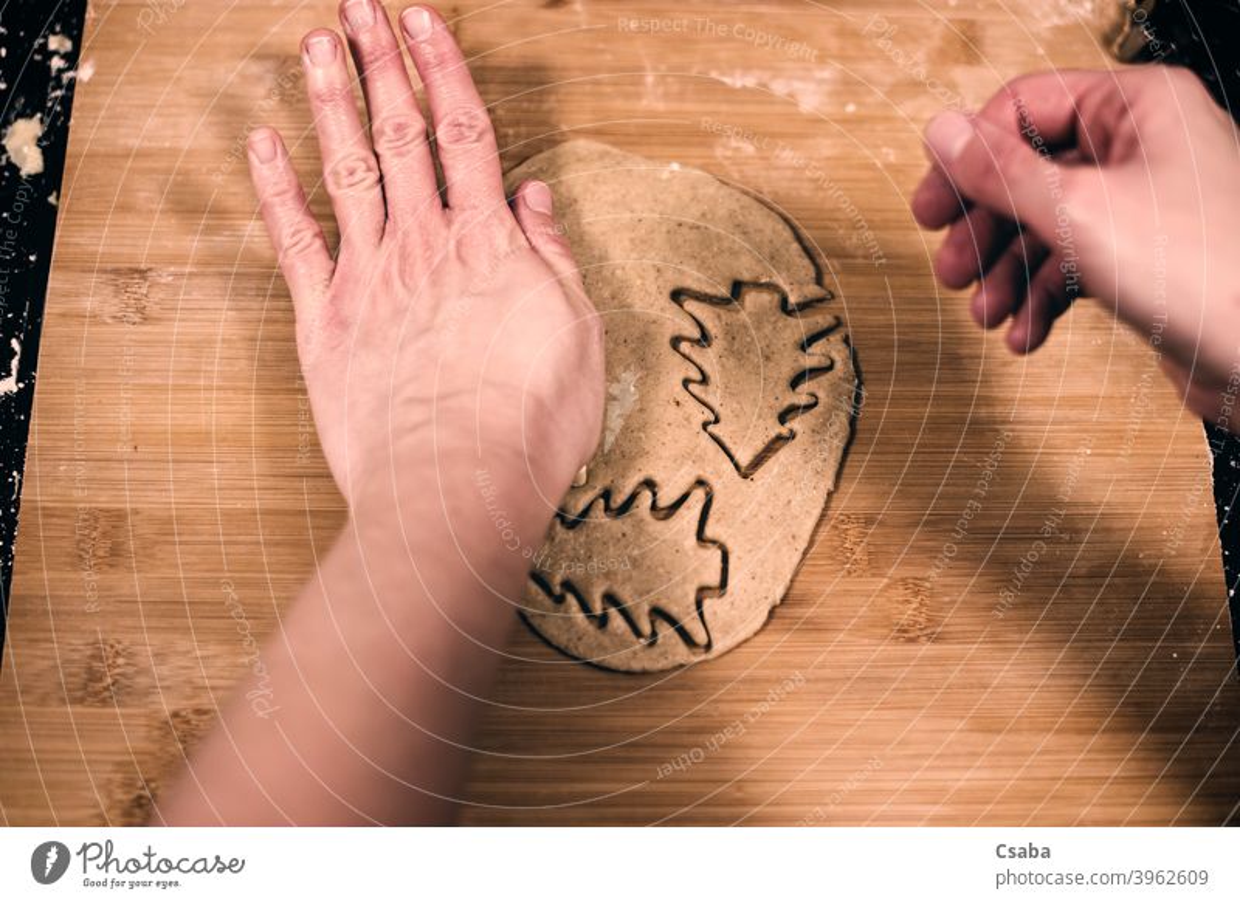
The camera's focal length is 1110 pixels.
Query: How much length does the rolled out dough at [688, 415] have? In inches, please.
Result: approx. 7.4 inches
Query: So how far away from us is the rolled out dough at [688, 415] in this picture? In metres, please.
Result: approx. 0.425 metres
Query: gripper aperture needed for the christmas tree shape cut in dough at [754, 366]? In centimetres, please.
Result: approx. 6.3 centimetres
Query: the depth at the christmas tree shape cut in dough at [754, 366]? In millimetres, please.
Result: approx. 429 millimetres
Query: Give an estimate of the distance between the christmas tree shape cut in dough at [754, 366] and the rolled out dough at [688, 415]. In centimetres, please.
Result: approx. 3.2 centimetres
